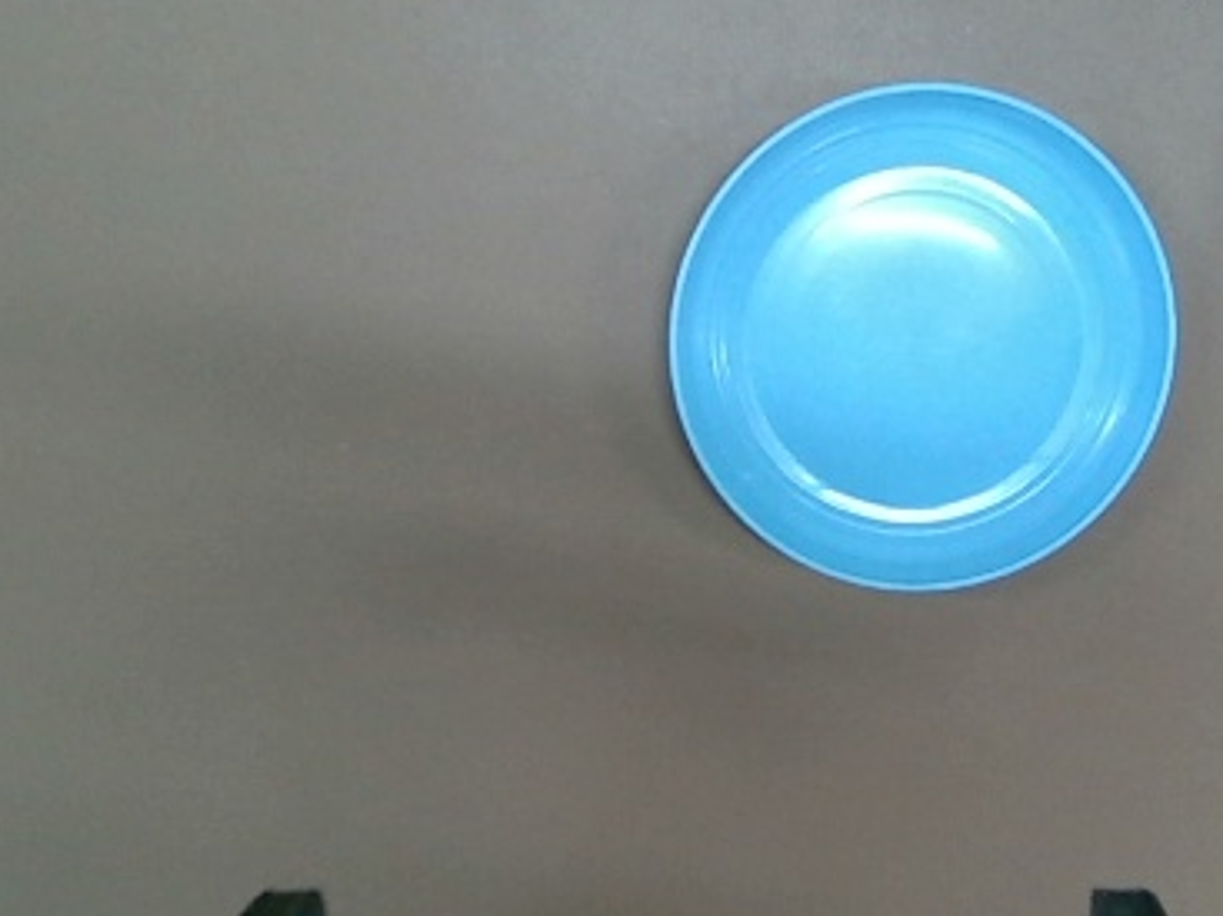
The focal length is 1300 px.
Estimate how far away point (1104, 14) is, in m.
0.506
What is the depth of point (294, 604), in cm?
52.2
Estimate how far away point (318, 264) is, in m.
0.500
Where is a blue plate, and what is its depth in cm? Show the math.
Pixel: (921, 301)
Opposite edges: (671, 336), (1174, 336)
Apparent size = 1174 - 671 = 503 px
True size ≈ 19.7 cm
Distance = focal length × true size / apparent size = 1300 × 19.7 / 503 = 50.9 cm
